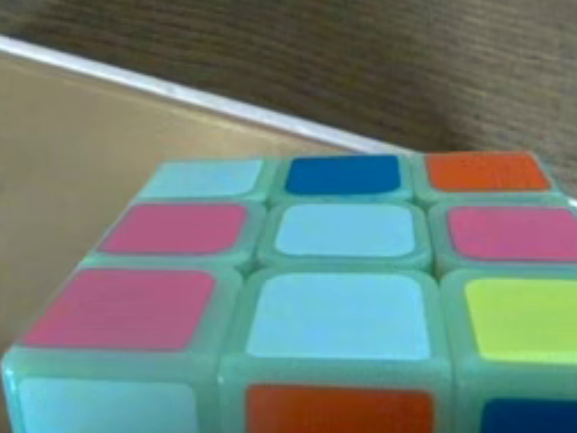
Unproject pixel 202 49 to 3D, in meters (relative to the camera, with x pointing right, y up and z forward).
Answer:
(-0.029, 0.057, 0.250)

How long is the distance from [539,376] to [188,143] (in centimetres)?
19.9

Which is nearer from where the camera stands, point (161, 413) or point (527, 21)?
point (161, 413)

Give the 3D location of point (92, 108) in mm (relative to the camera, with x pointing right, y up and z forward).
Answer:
(-67, 37, 255)

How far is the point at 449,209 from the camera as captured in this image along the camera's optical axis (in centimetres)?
9.2

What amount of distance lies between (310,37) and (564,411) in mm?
198

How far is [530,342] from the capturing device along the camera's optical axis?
0.066m

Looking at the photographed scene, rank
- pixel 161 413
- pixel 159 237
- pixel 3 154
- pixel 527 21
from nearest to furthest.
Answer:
1. pixel 161 413
2. pixel 159 237
3. pixel 527 21
4. pixel 3 154

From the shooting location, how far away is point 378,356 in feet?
0.214

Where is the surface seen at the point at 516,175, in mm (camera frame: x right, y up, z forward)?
(31, 6, 101)

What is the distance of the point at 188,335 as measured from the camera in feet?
0.226

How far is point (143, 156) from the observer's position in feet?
0.831

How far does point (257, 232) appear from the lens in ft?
0.289

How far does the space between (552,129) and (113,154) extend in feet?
0.481

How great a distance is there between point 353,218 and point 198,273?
21 mm

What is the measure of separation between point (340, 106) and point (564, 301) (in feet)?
0.588

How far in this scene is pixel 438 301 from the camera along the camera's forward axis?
2.86 inches

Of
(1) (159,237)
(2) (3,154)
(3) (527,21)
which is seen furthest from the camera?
(2) (3,154)

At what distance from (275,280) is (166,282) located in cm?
1.1

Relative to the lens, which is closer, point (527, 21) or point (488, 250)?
point (488, 250)

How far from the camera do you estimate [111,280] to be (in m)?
0.079

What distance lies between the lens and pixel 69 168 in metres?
0.257

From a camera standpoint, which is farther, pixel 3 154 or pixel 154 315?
pixel 3 154
